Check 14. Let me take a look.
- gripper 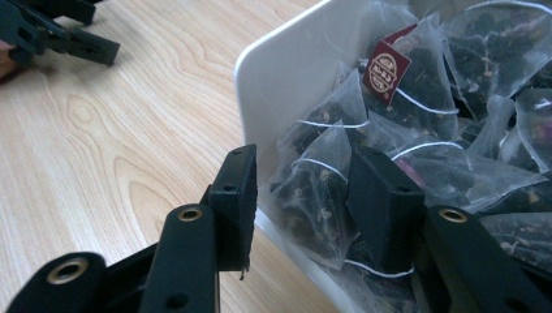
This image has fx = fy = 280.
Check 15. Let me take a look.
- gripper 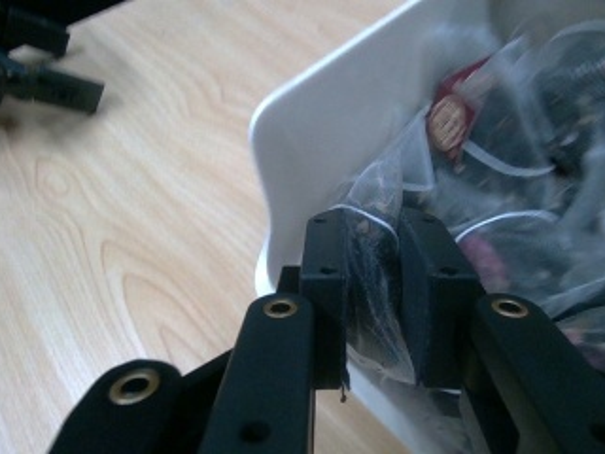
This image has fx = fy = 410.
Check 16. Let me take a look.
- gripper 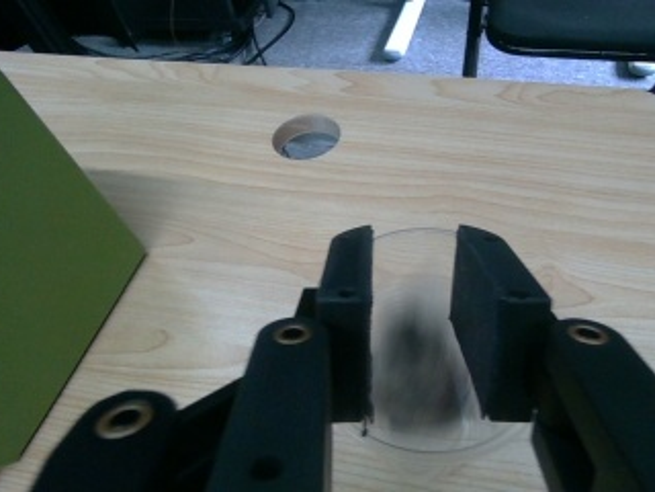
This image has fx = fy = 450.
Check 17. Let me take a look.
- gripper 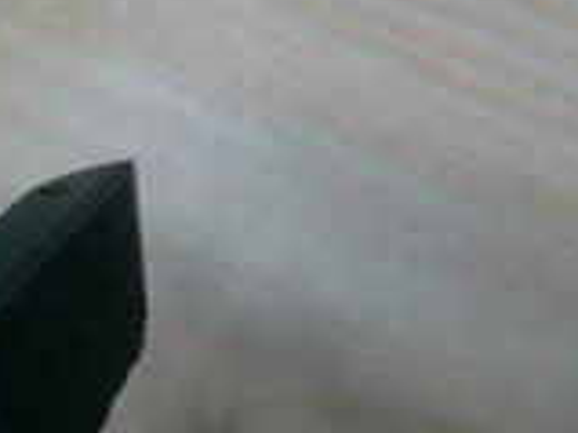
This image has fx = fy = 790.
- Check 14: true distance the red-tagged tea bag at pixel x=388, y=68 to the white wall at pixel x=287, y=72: 4 cm.
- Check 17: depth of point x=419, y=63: 14 cm.
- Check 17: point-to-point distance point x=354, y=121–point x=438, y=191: 2 cm.
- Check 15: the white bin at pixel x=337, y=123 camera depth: 13 cm.
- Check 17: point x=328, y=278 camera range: 12 cm.
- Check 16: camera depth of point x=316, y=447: 5 cm.
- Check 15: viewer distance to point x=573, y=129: 12 cm.
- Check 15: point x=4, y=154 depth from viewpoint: 29 cm.
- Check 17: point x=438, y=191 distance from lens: 12 cm.
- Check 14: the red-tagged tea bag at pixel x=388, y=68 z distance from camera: 11 cm.
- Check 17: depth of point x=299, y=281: 12 cm.
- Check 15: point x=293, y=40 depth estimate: 33 cm.
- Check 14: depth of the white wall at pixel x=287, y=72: 12 cm.
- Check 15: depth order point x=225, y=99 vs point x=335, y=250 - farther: Point x=225, y=99.
